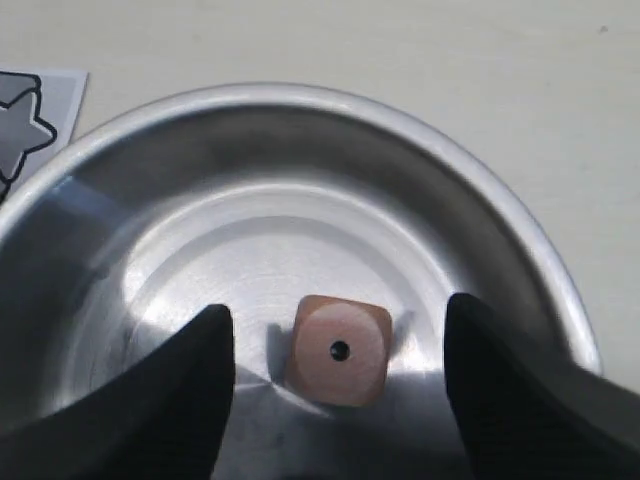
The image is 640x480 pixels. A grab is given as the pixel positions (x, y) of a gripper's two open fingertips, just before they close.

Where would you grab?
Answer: [[261, 337], [416, 364]]

